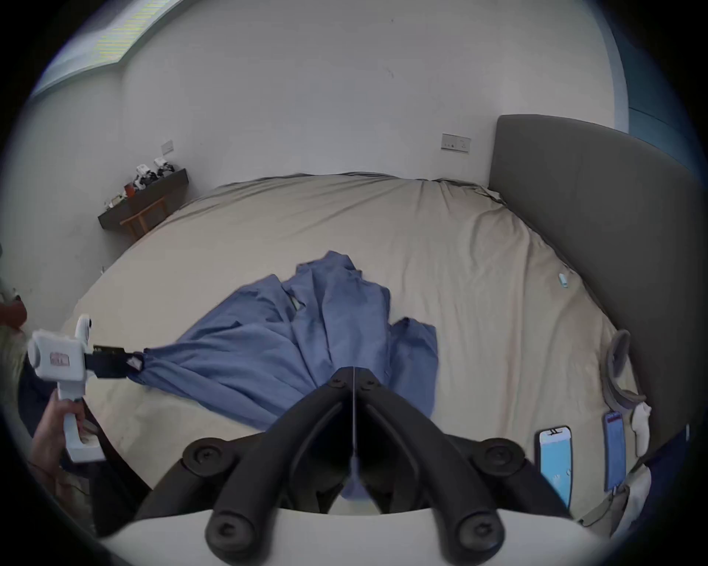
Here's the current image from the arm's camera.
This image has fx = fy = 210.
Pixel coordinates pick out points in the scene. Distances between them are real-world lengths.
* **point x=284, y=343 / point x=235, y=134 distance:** 150 cm
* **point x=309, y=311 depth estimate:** 34 cm
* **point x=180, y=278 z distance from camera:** 46 cm
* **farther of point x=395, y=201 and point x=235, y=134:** point x=235, y=134
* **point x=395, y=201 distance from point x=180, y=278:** 81 cm
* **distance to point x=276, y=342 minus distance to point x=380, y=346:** 4 cm
